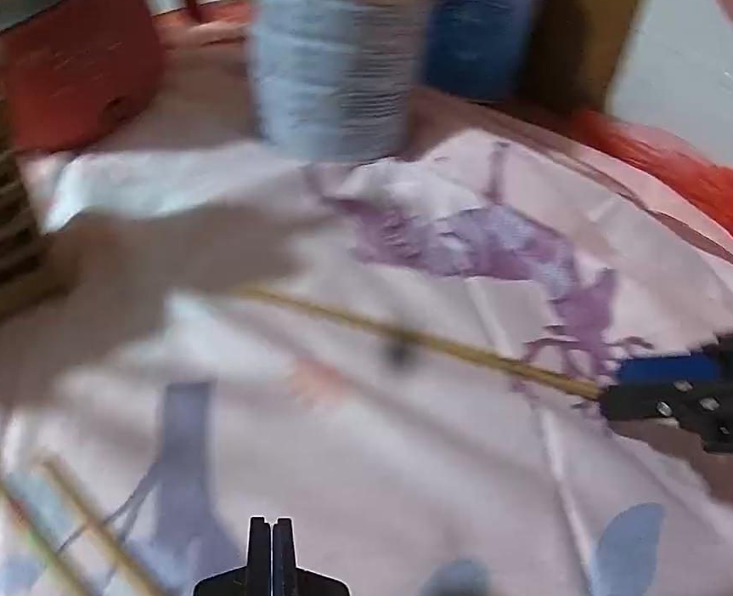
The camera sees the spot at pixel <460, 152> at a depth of 14.9 inches.
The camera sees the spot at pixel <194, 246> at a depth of 11.2 inches.
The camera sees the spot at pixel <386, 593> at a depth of 7.0 inches.
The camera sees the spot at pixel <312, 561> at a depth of 7.1 inches.
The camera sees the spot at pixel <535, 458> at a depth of 9.1 inches.
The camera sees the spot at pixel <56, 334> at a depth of 9.0 inches.
